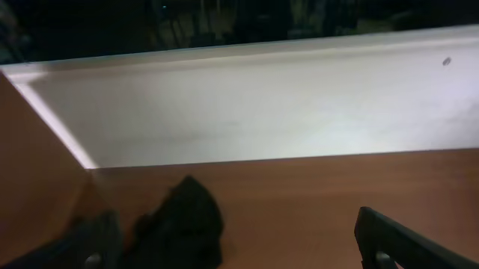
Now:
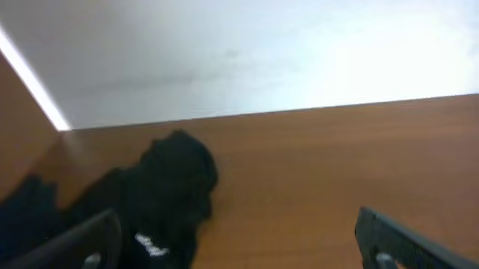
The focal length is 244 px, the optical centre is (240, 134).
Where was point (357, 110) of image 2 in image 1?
[326, 161]
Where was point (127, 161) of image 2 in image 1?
[151, 204]
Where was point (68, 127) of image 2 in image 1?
[94, 166]
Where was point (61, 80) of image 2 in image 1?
[90, 136]
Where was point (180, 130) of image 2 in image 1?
[190, 176]
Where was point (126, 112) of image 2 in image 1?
[143, 156]
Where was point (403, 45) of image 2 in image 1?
[361, 119]
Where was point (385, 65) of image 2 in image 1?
[348, 130]
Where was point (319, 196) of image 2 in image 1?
[292, 241]
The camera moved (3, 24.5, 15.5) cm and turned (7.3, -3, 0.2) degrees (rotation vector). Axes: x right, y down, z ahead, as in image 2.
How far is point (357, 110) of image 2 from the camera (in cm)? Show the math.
Match in image 1: (326, 161)
Lens distortion: small
Without the rotation = (326, 161) rotated by (-7.3, 3, -0.2) degrees = (343, 194)
Parallax in y = 194 - 110 = 84 px
Pixels from centre = 194 - 134 = 60 px
Depth = (focal length * move down - pixels from centre * move ahead) / parallax = (244 * 24.5 - 60 * 15.5) / 84 = (5978 - 930) / 84 = 5048 / 84 = 60.1 cm
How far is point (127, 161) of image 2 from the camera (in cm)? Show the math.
Match in image 1: (151, 204)
Lens distortion: small
Without the rotation = (151, 204) rotated by (-7.3, 3, -0.2) degrees = (162, 238)
Parallax in y = 238 - 161 = 77 px
Pixels from centre = 238 - 134 = 104 px
Depth = (focal length * move down - pixels from centre * move ahead) / parallax = (244 * 24.5 - 104 * 15.5) / 77 = (5978 - 1612) / 77 = 4366 / 77 = 56.7 cm
